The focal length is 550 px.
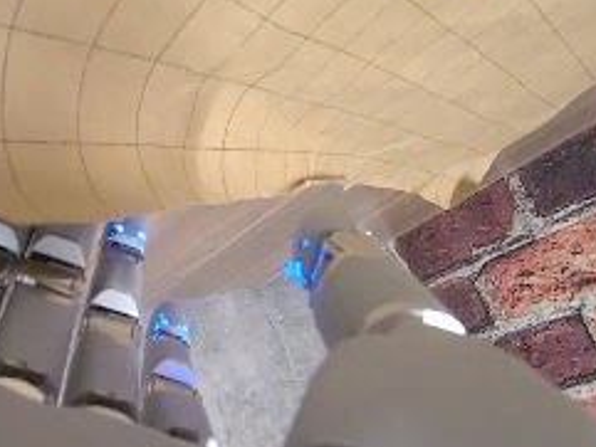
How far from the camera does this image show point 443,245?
659 millimetres

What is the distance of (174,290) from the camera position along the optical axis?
0.422m

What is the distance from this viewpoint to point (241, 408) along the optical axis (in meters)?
0.478

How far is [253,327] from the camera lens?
0.544 m
